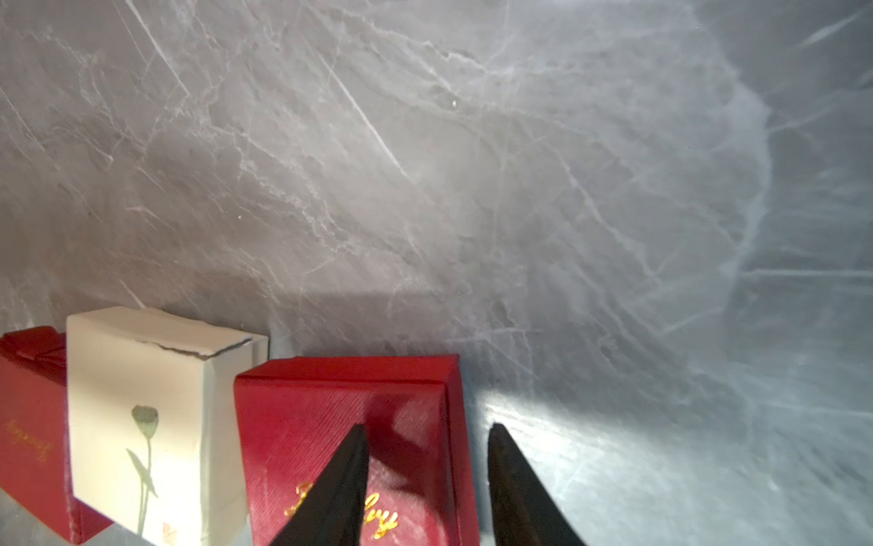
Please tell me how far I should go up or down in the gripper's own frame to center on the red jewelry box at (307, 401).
That's 0.3 cm up, gripper frame.
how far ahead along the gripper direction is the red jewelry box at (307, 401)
I'd say 1.1 cm.
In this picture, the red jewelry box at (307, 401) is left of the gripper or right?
It's left for the red jewelry box at (307, 401).
